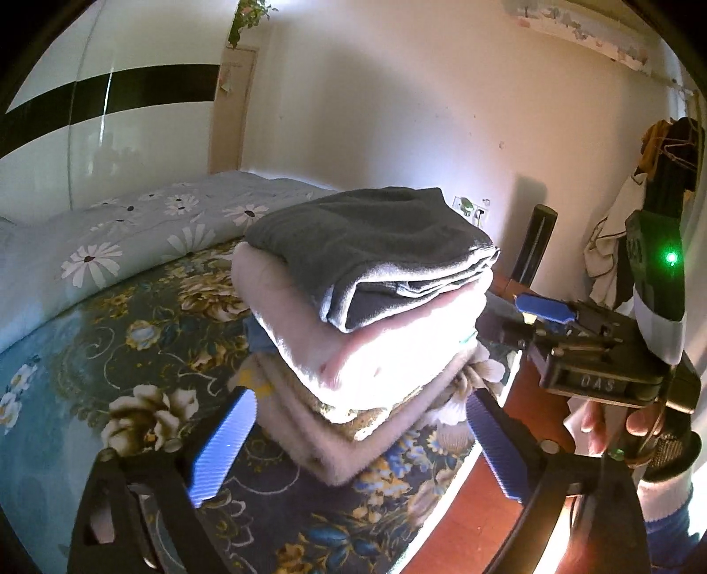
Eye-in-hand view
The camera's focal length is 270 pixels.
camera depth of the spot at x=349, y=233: 18.7 centimetres.
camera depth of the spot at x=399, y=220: 26.1 centimetres.
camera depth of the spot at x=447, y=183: 166.0 centimetres.
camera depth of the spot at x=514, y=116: 117.0 centimetres.
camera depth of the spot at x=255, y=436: 26.8 centimetres.
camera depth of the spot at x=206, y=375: 32.1 centimetres.
